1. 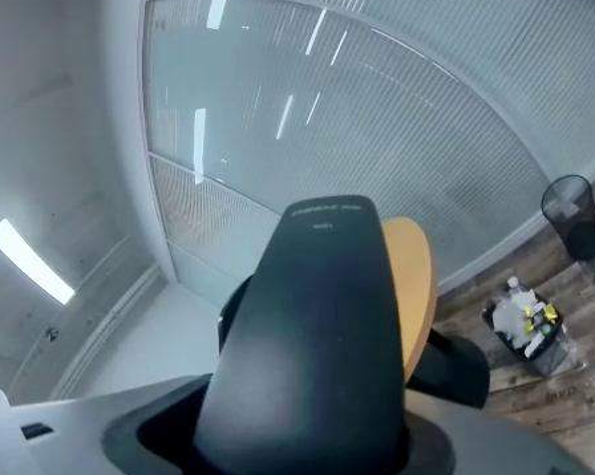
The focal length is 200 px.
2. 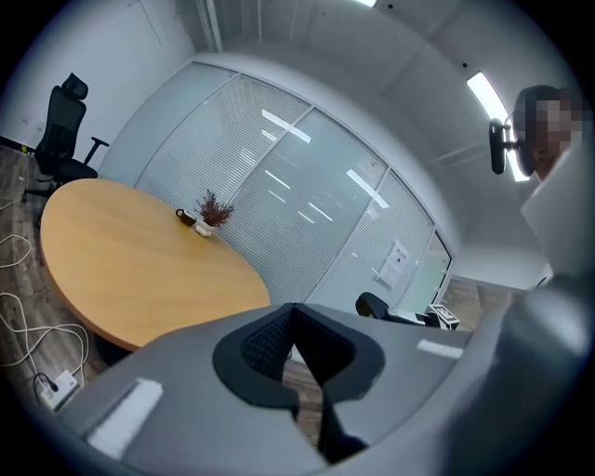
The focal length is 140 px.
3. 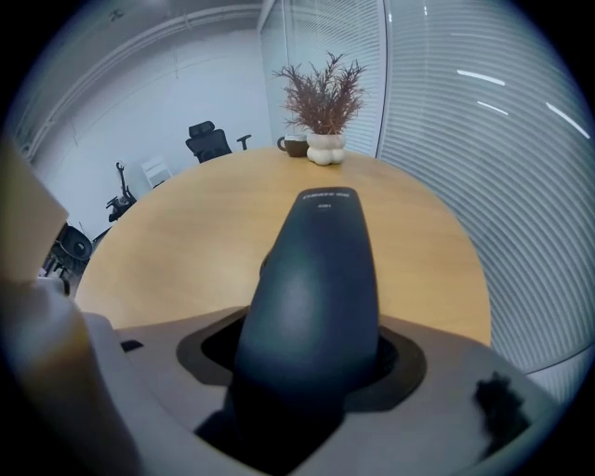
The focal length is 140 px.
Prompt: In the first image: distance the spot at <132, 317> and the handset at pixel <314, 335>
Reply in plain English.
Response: The distance is about 3395mm.

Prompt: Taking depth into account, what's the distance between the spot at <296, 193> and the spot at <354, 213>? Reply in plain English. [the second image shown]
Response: The distance is about 477mm.

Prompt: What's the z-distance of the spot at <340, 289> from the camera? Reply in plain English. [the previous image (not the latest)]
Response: Its depth is about 1060mm.

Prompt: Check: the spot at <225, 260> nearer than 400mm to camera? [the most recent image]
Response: yes

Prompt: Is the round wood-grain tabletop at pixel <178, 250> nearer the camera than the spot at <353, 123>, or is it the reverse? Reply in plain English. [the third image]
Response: The round wood-grain tabletop at pixel <178, 250> sits closer.

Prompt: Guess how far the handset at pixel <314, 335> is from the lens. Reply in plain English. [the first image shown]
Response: Close to 73mm.

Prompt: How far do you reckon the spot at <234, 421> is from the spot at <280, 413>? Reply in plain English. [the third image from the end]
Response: roughly 18mm

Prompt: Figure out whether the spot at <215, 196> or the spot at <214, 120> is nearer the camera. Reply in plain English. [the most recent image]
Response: Should be the spot at <215, 196>.

